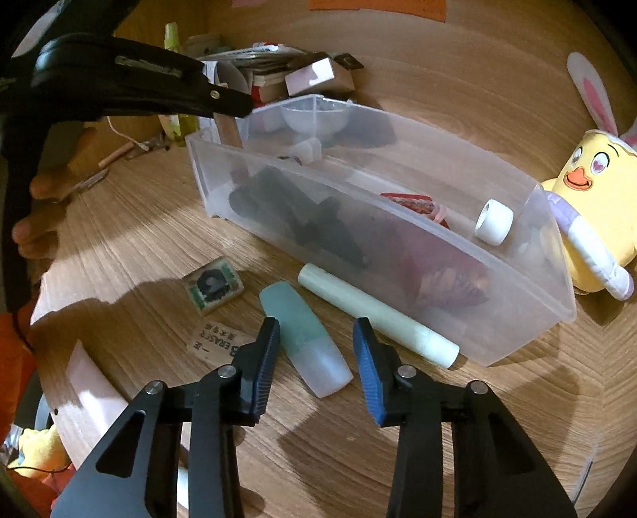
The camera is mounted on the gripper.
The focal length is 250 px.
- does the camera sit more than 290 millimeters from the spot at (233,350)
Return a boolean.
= false
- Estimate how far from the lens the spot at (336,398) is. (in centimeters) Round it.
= 11
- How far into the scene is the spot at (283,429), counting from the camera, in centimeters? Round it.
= 10
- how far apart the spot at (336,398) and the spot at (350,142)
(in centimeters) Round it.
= 24
